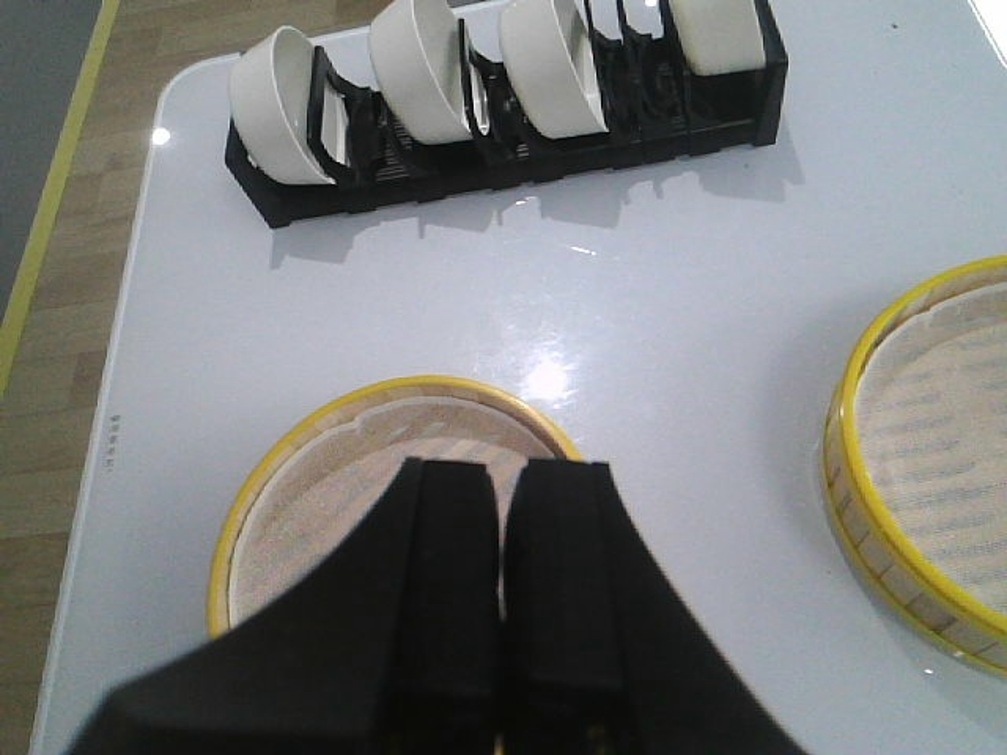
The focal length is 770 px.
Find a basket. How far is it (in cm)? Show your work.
Position in the image: (930, 456)
Edges: (914, 288), (914, 628)
Apparent size = 628 - 288 = 340 px
Real size ≈ 18.1 cm
Depth = focal length × real size / apparent size = 770 × 18.1 / 340 = 41.0 cm
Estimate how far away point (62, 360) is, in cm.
169.2
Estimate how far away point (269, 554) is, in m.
0.460
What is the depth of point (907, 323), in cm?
44.4
